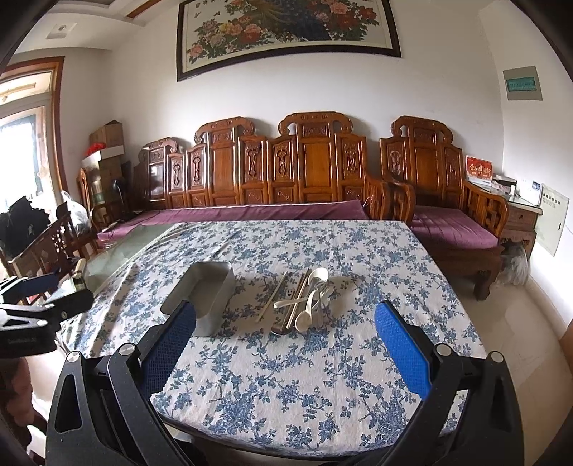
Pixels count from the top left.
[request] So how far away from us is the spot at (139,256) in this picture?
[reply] Around 72.6 centimeters.
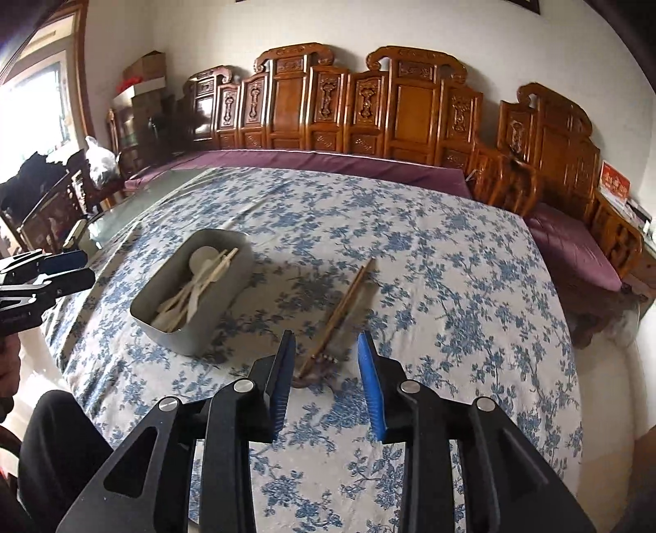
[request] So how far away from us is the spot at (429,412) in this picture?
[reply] Around 6.6 centimeters.
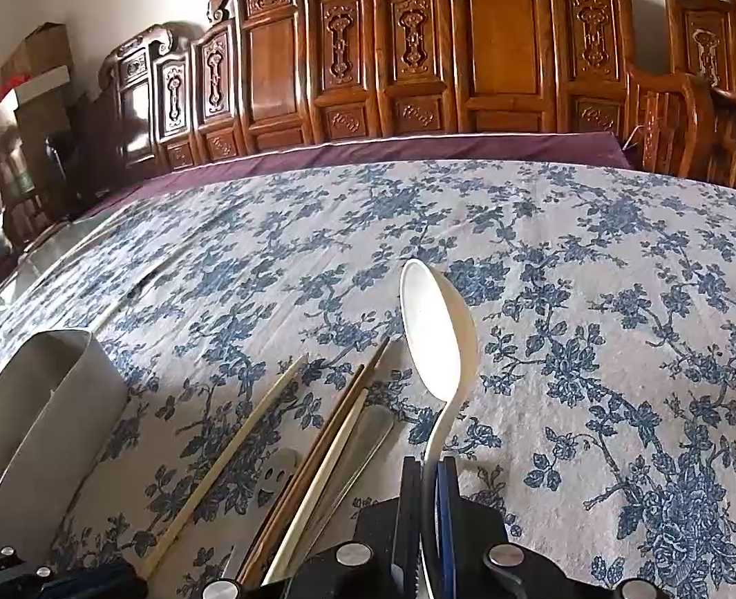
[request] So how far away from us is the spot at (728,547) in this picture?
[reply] Around 10.8 centimeters.
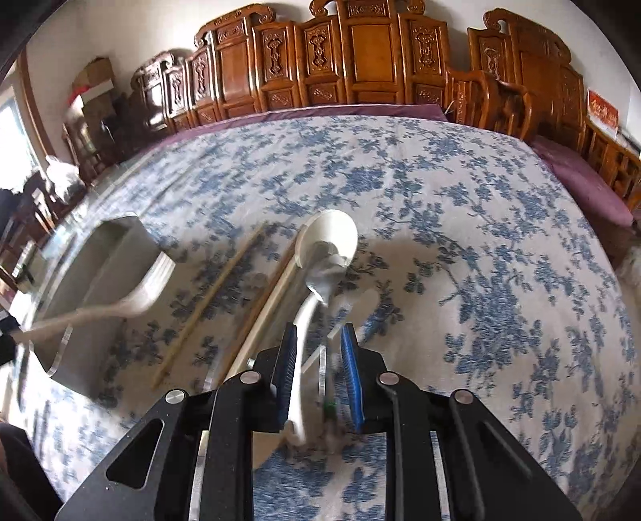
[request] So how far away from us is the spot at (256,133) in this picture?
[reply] Around 46.2 centimeters.
